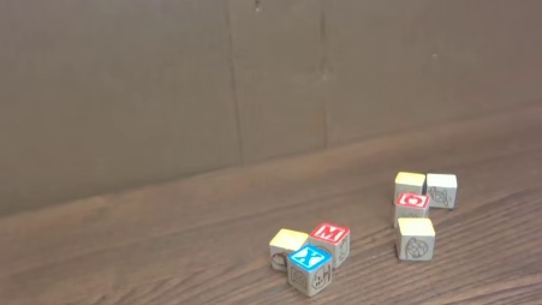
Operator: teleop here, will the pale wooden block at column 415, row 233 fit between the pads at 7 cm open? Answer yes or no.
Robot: Yes.
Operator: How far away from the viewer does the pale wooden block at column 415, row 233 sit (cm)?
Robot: Approx. 36.2 cm.
